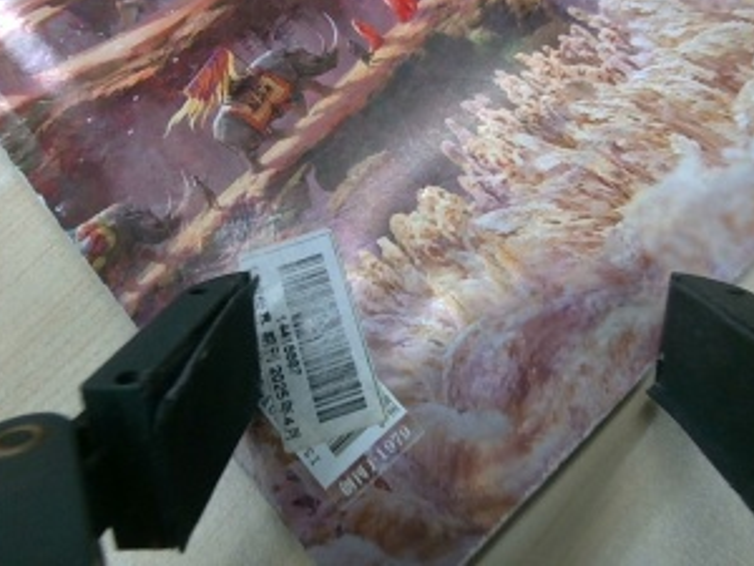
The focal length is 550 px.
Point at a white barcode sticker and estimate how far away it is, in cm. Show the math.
Position in the image: (322, 345)
Opposite edges: (272, 248), (333, 437)
Span in pixels = √((333 - 272)² + (437 - 248)²) = 199 px
Actual span ≈ 4.1 cm
Depth = focal length · actual span / span in pixels = 550 · 4.1 / 199 = 11.3 cm
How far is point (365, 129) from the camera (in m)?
0.12
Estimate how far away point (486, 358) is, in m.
0.11
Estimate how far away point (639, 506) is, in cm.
10.1
